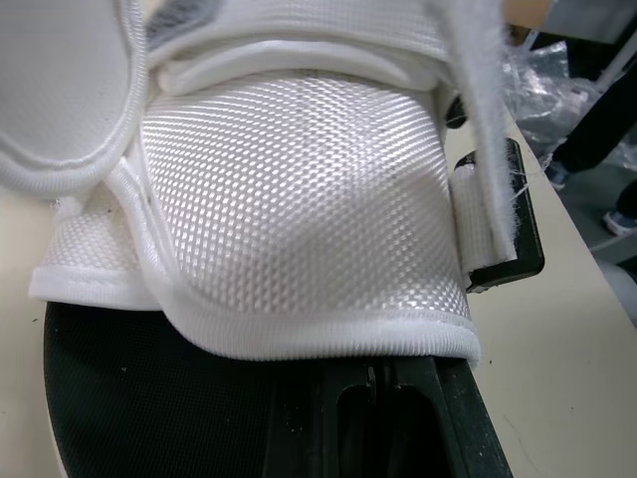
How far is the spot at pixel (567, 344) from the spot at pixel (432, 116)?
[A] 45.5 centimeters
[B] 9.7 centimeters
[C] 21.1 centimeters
B
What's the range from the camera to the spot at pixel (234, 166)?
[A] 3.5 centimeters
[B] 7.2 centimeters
B
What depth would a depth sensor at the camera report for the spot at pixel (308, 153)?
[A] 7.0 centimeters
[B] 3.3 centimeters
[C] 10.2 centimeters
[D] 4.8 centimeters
A
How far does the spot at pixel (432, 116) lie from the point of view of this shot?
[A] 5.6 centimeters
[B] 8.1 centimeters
B
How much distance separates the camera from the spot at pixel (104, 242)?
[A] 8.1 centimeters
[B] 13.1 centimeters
A
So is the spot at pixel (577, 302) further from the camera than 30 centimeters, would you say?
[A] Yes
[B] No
B
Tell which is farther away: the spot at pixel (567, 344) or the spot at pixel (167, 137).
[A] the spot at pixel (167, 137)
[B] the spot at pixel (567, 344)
B
